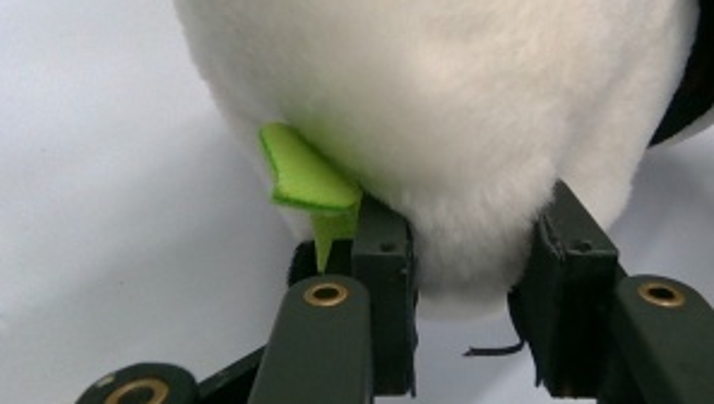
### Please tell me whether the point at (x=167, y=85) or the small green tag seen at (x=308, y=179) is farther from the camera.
It would be the point at (x=167, y=85).

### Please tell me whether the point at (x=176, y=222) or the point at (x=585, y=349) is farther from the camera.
It would be the point at (x=176, y=222).

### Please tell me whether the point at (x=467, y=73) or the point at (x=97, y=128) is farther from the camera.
It would be the point at (x=97, y=128).

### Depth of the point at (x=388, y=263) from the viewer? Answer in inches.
Close to 3 in.

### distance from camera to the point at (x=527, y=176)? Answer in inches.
Around 3 in.

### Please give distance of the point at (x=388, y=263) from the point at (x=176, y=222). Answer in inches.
It's about 4 in.

